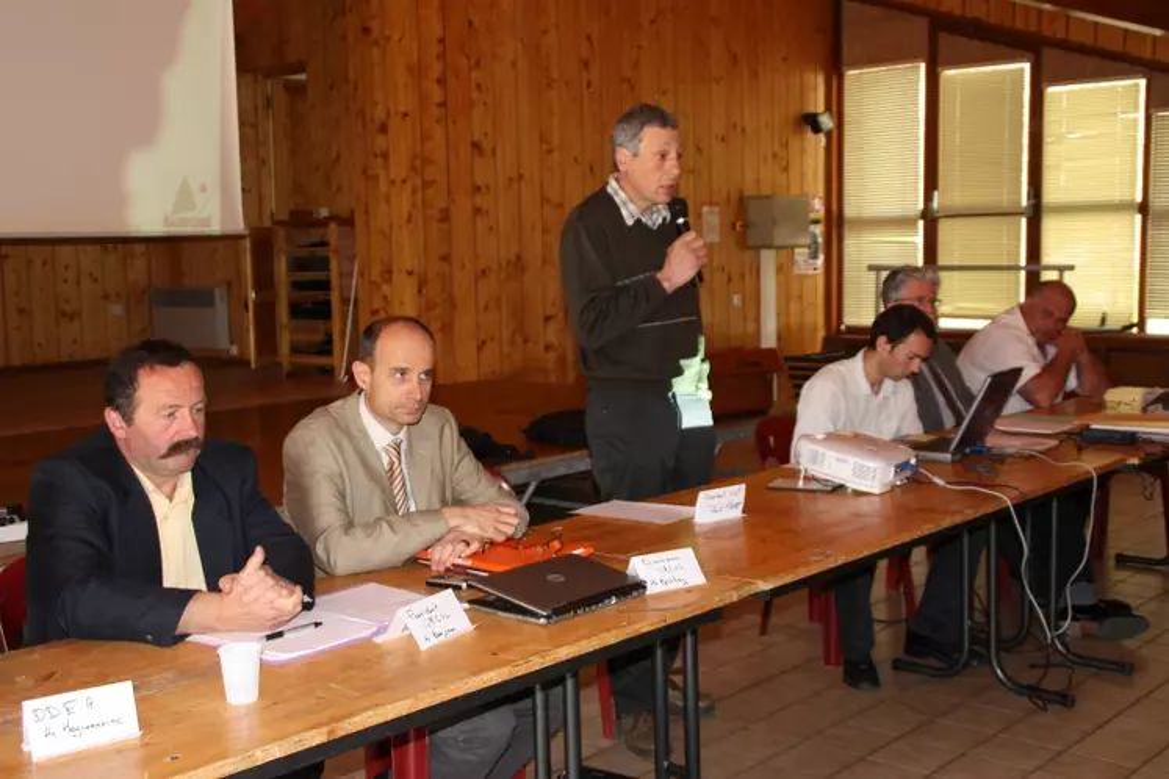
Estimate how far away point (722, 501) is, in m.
2.902
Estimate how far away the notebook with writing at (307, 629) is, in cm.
207.8
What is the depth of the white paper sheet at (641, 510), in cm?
302.0
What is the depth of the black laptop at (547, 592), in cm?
221.1
